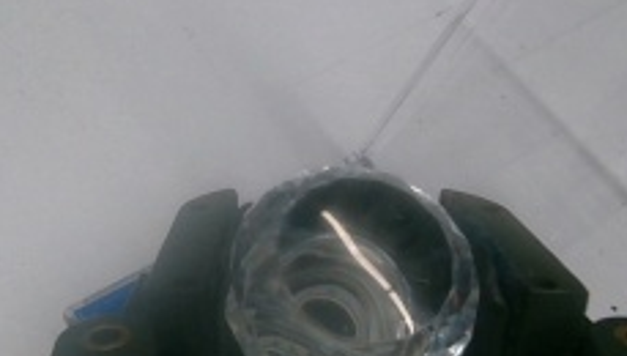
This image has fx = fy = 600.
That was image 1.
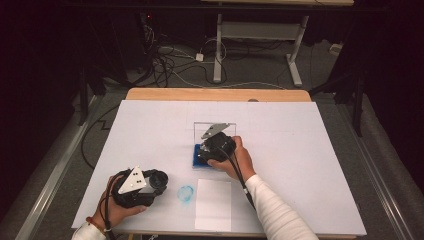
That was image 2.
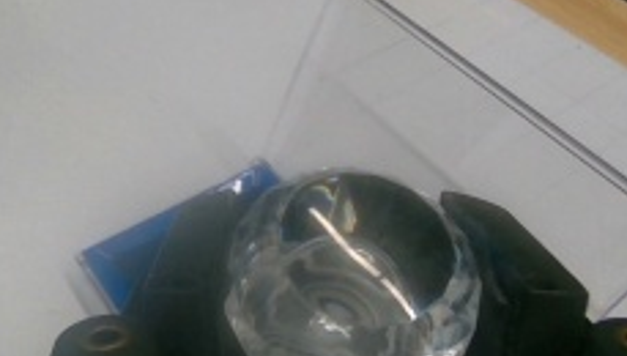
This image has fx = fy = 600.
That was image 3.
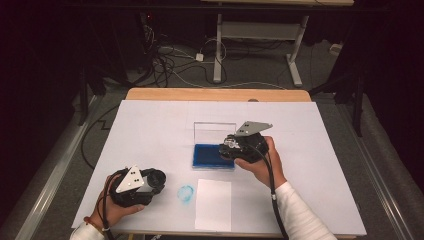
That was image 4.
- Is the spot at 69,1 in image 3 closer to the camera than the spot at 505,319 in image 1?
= no
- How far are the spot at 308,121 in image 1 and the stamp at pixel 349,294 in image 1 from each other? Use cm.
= 10.6
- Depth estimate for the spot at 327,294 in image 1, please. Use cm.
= 8.8
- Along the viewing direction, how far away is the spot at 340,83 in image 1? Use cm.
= 19.8
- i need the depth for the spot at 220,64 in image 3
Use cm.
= 32.2
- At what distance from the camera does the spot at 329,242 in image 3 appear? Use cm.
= 9.0
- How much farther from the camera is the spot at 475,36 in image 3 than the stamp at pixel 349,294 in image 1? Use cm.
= 27.0
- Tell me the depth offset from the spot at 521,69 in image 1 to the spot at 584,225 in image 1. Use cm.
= -3.0
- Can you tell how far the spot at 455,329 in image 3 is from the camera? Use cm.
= 8.4
